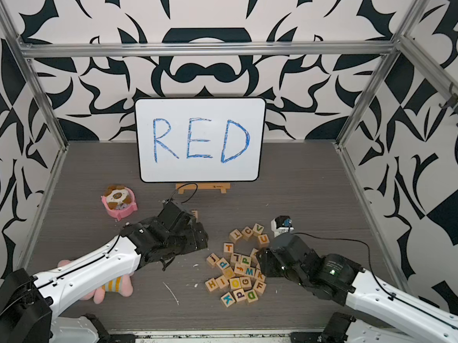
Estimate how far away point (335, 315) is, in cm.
70.3
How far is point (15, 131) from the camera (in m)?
0.950
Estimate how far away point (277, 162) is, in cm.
120.8
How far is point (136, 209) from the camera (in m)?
1.016
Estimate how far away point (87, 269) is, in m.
0.489
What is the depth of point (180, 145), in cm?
97.7
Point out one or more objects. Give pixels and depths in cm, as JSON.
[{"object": "wooden block letter D", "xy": [251, 297], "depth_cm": 81.5}, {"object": "wooden block letter I", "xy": [222, 282], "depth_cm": 84.2}, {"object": "wooden block letter C", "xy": [247, 232], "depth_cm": 93.7}, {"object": "wooden block letter F", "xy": [259, 286], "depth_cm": 83.3}, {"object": "wooden block letter K", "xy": [228, 299], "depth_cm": 81.2}, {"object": "wooden block letter H", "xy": [212, 283], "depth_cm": 84.0}]
